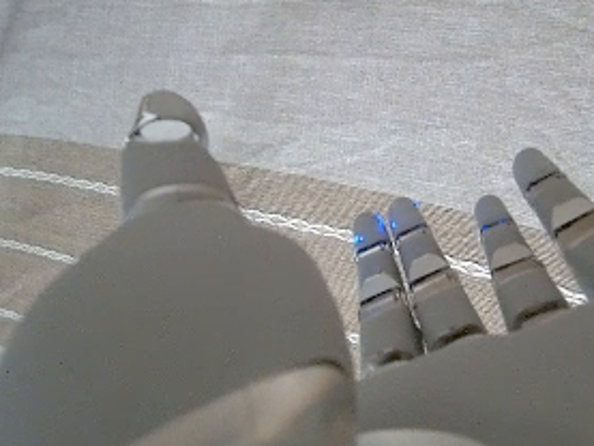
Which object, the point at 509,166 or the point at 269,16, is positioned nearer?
the point at 509,166

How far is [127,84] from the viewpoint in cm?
71.8

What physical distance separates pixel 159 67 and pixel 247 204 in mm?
217

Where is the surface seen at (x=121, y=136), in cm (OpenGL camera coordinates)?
(-23.2, 11.2, -73.1)

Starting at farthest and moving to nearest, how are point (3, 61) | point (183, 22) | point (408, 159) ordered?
point (3, 61) > point (183, 22) > point (408, 159)

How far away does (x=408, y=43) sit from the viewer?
50.7cm

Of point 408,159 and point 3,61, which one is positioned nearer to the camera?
point 408,159

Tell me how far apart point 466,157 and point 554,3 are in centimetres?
16.5

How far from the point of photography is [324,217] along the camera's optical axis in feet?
1.870

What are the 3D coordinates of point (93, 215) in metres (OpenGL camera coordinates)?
(-0.280, 0.011, -0.769)

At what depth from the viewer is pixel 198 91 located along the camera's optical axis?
66.2 centimetres

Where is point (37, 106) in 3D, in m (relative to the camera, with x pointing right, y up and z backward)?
(-0.367, 0.160, -0.802)

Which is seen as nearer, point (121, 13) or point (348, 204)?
point (348, 204)

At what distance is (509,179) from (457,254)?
91 millimetres

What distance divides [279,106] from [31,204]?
455 millimetres

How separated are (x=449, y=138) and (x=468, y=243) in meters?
0.106

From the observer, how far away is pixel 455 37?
0.480 m

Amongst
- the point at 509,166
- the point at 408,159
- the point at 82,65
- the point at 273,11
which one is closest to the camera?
the point at 509,166

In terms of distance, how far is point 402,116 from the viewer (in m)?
0.515

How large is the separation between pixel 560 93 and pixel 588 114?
34 mm

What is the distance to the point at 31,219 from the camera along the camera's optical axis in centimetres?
83.7

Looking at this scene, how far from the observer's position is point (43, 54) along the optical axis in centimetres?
78.9

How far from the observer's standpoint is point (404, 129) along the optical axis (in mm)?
515
